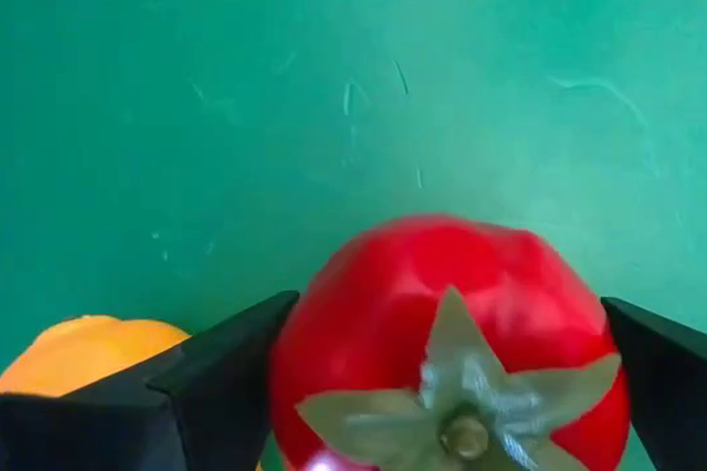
If the orange lemon located at 85,352 shifted slightly right in the frame, would the horizontal distance between the orange lemon located at 85,352 and the red tomato located at 451,346 shrink? Return JSON. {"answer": "yes"}
If this photo were mirrored by mistake, on which side of the orange lemon located at 85,352 would the red tomato located at 451,346 appear, left or right? Return JSON. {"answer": "left"}
